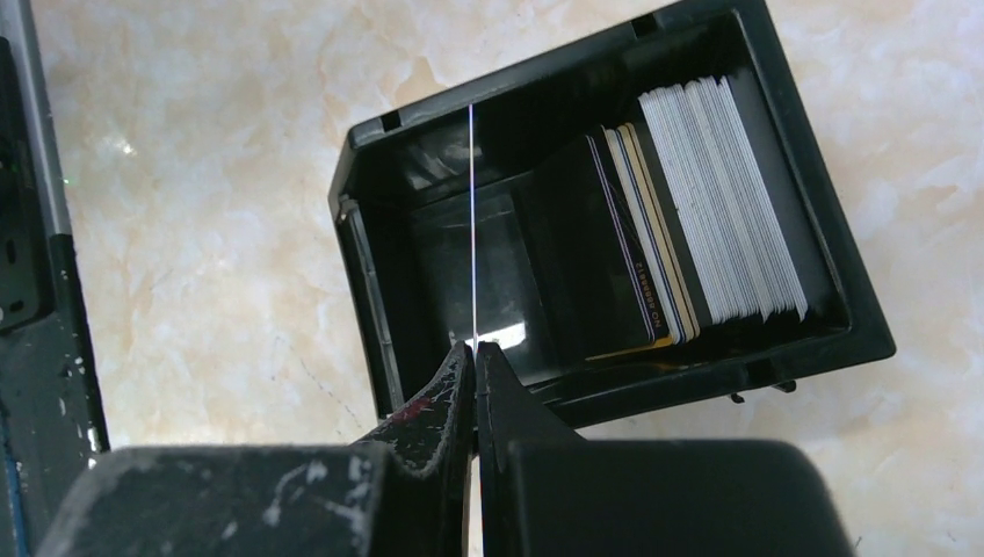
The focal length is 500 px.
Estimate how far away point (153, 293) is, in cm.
29.3
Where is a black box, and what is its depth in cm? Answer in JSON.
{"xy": [565, 92], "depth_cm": 17.4}
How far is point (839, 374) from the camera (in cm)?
20.4
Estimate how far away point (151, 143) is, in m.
0.302
